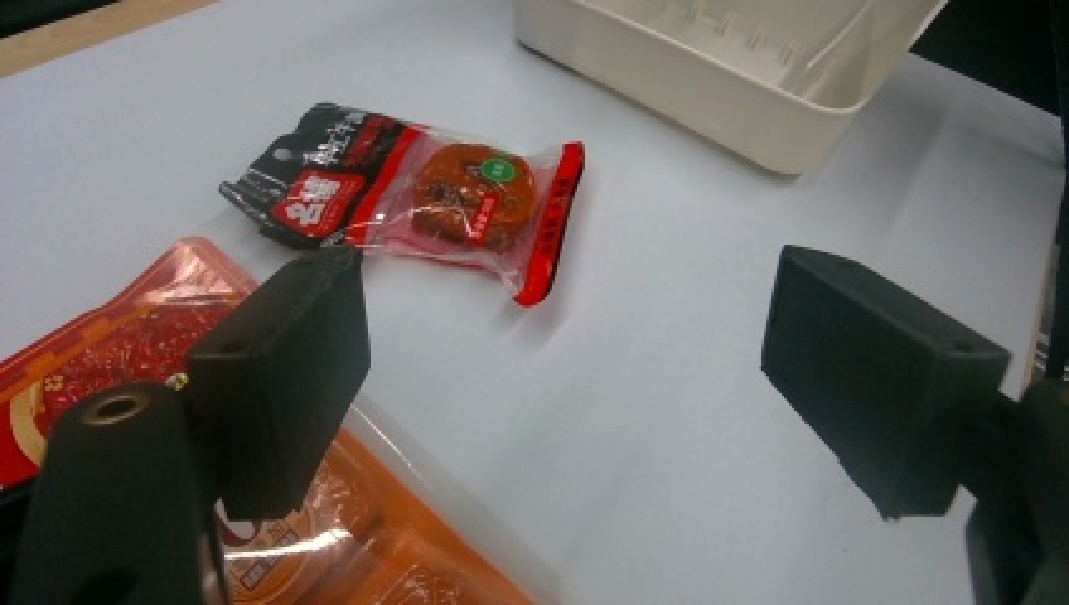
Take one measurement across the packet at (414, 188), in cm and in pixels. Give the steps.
True size ≈ 15.3 cm
Opposite edges: (265, 151), (566, 227)
Size in pixels = √((566 − 265)² + (227 − 151)²) = 310 px
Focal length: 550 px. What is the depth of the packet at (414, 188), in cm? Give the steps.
Distance from the camera = focal length × true size ÷ size in pixels = 550 × 15.3 ÷ 310 = 27.1 cm
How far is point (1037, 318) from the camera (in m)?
0.282
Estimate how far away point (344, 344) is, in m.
0.093
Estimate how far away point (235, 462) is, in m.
0.072
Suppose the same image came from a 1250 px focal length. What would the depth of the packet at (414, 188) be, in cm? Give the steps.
Distance from the camera = focal length × true size ÷ size in pixels = 1250 × 15.3 ÷ 310 = 61.7 cm
